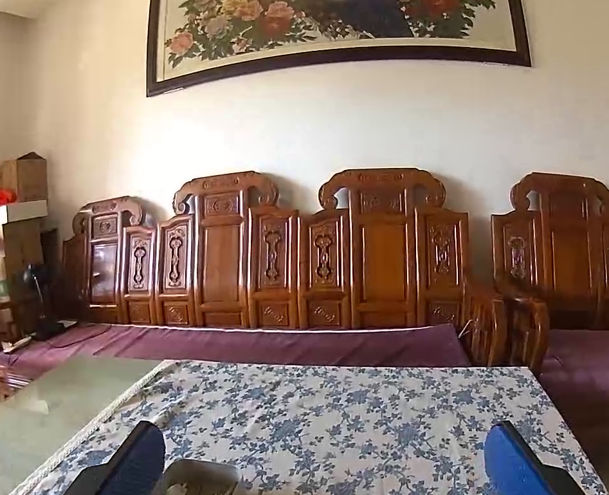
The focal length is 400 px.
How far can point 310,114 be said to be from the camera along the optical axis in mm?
1703

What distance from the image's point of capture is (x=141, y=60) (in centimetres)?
185.8

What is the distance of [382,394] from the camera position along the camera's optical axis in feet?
2.659

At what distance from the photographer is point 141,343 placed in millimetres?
1547

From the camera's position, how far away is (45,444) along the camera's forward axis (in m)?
0.627

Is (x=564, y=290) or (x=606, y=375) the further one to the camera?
(x=564, y=290)

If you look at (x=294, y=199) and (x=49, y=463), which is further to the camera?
(x=294, y=199)

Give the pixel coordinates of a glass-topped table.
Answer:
[38, 416]

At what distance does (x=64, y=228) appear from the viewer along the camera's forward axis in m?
2.087

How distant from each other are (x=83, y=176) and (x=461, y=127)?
197.6cm

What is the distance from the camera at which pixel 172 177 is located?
6.187 ft

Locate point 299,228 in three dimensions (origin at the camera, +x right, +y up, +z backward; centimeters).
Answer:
(-1.9, 8.3, -169.8)

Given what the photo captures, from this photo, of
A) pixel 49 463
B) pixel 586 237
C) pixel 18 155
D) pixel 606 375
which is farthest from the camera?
pixel 18 155

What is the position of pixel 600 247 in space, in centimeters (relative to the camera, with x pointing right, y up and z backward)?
(126.6, 5.9, -136.4)

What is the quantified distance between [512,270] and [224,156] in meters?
1.367

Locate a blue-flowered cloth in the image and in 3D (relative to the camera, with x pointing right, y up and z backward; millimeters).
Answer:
[358, 461], at (88, -350, -580)

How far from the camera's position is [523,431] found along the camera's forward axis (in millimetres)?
602

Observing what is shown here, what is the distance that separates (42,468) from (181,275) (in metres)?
1.300

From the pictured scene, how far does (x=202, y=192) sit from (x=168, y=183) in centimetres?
22.8
